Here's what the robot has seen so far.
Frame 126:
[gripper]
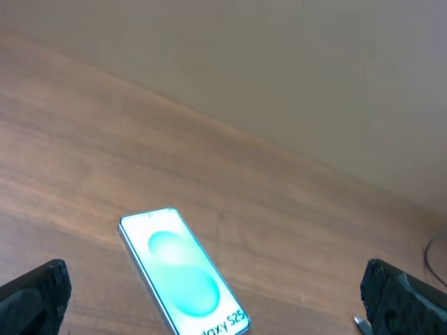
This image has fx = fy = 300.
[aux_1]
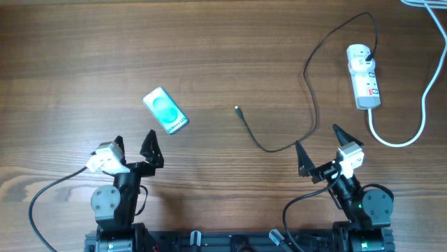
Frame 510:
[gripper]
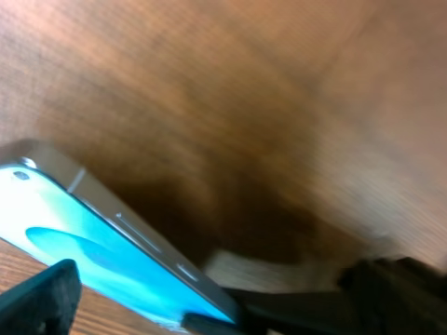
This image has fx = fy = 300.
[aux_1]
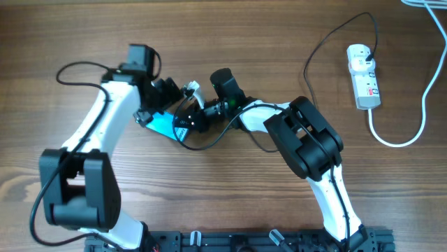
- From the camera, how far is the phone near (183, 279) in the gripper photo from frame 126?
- 0.27 m
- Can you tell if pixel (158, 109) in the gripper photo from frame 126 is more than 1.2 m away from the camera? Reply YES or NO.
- NO
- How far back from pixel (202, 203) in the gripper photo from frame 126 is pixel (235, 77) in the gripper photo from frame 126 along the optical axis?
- 0.19 m
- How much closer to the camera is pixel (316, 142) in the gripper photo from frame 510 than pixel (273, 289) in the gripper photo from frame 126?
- 0.16 m
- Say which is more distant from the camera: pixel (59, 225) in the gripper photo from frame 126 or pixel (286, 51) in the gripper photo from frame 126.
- pixel (286, 51) in the gripper photo from frame 126
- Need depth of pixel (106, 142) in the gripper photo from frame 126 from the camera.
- 0.39 m
